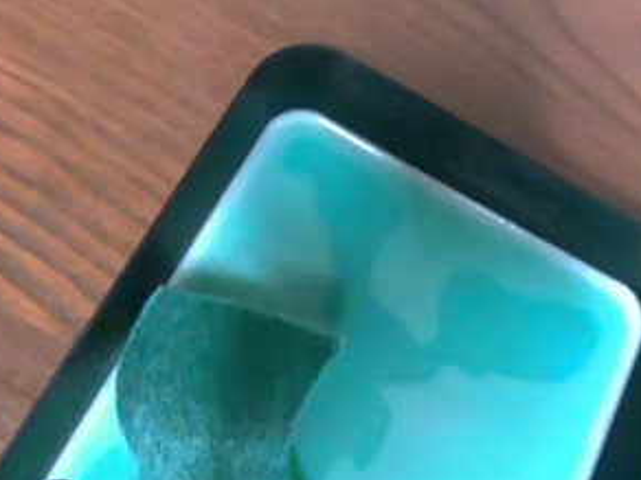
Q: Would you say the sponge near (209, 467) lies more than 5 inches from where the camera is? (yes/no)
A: Yes
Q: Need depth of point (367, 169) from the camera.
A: 11.0 inches
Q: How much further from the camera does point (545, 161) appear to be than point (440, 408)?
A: 1.6 inches
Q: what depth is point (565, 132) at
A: 11.9 inches
